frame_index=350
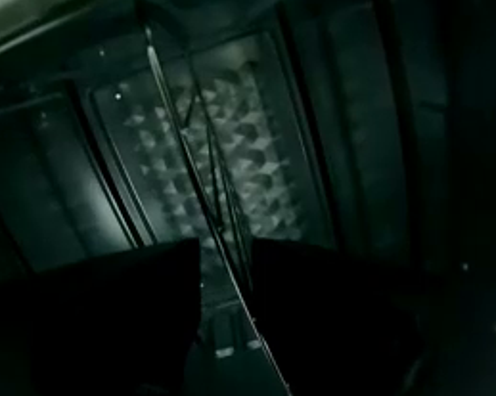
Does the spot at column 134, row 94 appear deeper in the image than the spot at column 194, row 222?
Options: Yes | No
No
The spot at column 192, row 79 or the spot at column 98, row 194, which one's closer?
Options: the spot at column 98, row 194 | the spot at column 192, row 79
the spot at column 192, row 79
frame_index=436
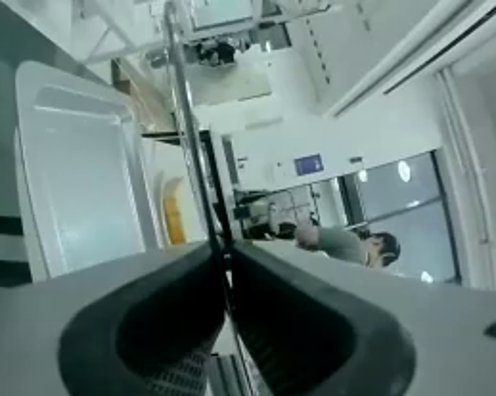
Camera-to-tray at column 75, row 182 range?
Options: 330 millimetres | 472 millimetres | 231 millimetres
231 millimetres
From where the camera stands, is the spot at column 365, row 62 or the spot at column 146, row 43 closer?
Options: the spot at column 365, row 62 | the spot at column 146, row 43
the spot at column 146, row 43
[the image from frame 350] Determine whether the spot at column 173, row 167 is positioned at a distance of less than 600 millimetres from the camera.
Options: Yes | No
Yes
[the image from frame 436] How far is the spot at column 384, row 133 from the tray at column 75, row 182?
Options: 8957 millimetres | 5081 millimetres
5081 millimetres
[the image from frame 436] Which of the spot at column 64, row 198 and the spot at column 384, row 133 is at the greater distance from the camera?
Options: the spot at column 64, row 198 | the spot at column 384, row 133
the spot at column 384, row 133
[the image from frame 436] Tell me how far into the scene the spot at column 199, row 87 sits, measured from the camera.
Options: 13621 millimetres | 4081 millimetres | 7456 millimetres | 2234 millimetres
4081 millimetres
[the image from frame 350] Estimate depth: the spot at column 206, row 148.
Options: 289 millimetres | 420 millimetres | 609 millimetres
289 millimetres
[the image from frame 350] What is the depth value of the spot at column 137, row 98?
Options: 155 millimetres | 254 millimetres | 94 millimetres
254 millimetres
